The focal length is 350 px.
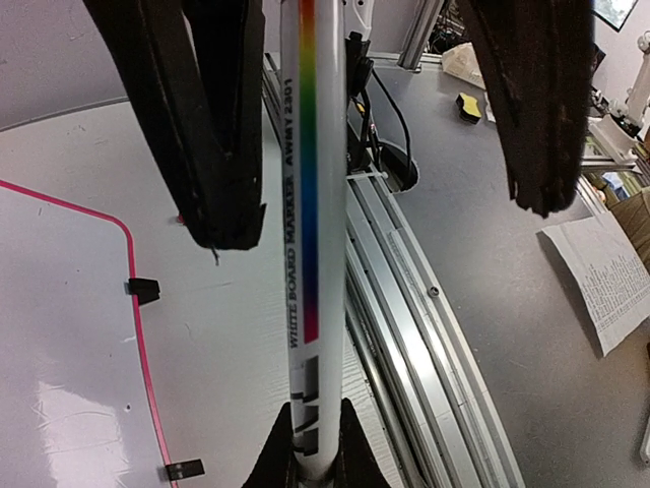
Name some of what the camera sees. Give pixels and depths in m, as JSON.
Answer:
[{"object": "white board marker", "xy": [307, 203], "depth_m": 0.054}]

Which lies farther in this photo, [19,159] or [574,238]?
[574,238]

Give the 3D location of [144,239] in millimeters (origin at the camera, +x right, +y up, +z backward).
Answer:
(-187, -1, -349)

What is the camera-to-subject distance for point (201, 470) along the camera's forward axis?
8.64 inches

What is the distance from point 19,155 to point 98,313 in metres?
0.349

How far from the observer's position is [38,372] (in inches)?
6.84

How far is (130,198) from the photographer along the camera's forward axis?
0.373m

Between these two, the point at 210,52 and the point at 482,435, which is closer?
the point at 210,52

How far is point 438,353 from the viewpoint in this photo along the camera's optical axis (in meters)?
0.323

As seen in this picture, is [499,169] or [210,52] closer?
[210,52]

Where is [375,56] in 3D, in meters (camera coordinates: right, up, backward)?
(0.121, 0.366, -0.624)

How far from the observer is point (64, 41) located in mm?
370

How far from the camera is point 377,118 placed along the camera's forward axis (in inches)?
20.36

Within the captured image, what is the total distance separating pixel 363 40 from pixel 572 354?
0.467 meters

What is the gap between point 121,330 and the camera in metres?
0.255

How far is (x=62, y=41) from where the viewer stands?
36.8 cm

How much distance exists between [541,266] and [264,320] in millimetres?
382

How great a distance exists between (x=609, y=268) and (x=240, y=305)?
1.912 ft
